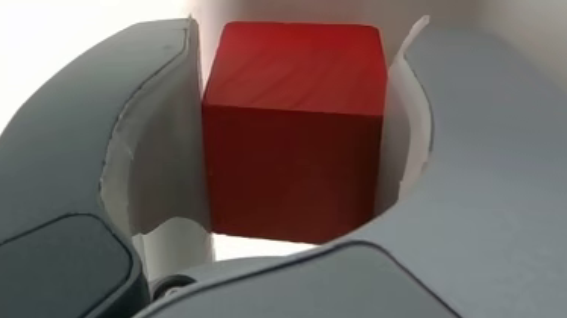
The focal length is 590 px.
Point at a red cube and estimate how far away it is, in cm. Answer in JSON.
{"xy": [294, 93], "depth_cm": 12.3}
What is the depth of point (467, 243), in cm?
6.2
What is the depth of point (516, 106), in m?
0.080
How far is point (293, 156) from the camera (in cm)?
12.2
